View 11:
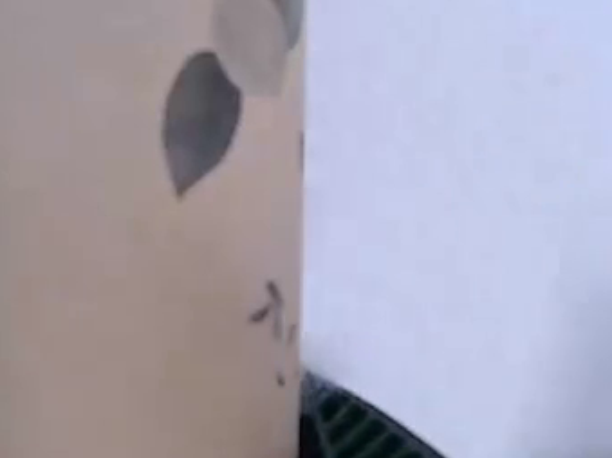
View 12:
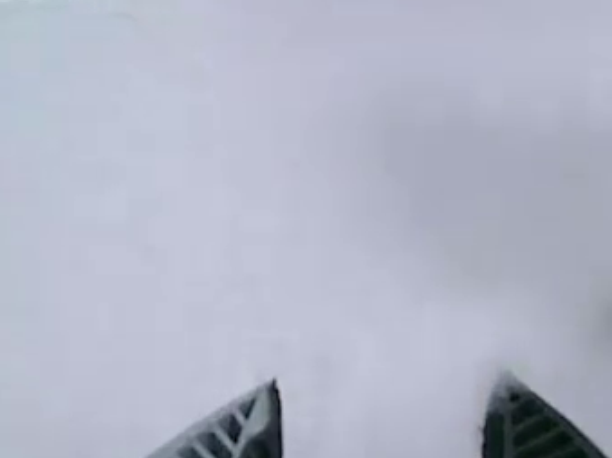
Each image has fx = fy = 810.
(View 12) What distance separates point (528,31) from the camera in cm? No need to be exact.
38 cm
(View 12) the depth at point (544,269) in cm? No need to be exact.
28 cm
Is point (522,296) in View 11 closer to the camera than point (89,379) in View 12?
Yes
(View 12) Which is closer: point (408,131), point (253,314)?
Point (253,314)
